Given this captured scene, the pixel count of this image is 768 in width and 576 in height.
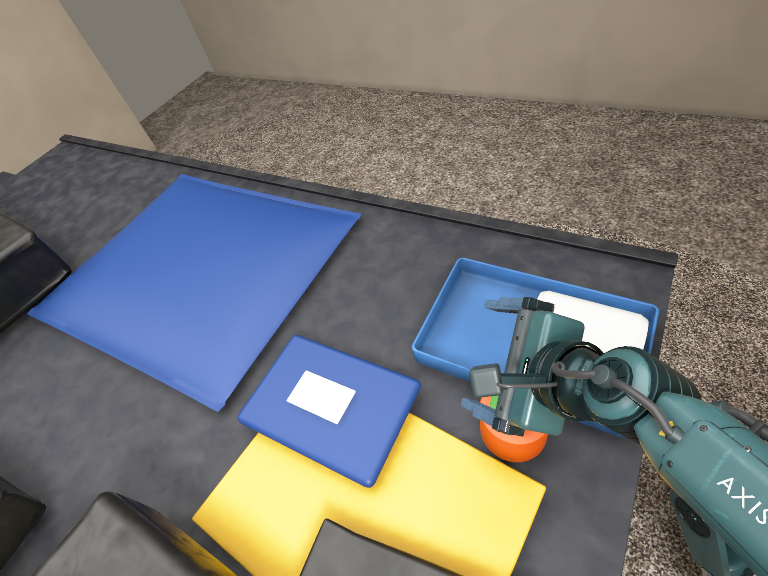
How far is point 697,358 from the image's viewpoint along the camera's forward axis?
4.728 ft

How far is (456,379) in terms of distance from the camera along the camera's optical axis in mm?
736

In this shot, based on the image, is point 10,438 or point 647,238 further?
point 647,238

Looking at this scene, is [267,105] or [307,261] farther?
[267,105]

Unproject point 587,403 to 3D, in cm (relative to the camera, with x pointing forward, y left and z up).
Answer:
(33.3, -15.3, -8.7)

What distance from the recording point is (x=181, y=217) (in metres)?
1.092

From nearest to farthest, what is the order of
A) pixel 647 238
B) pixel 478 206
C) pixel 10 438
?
pixel 10 438 < pixel 647 238 < pixel 478 206

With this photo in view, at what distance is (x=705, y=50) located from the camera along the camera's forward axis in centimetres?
199.2

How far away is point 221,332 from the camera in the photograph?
0.846 meters

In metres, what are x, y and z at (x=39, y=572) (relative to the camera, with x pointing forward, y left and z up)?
(0.529, 0.410, -0.339)

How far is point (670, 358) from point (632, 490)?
3.475 ft

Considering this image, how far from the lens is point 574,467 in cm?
62.1

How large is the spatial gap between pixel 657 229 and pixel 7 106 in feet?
10.120

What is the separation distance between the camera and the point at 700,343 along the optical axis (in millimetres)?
1470

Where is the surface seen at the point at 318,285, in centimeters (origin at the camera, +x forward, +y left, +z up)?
(92.3, 13.6, 0.5)

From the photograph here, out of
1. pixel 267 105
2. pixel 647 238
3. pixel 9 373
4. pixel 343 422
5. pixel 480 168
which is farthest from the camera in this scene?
pixel 267 105

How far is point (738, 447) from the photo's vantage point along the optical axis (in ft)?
0.797

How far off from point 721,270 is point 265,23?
2.969m

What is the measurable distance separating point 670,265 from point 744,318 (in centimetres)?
101.1

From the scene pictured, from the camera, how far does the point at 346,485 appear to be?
0.646 meters

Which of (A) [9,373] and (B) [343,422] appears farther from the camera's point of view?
(A) [9,373]

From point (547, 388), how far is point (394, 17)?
2.703 metres

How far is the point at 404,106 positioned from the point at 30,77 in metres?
1.989
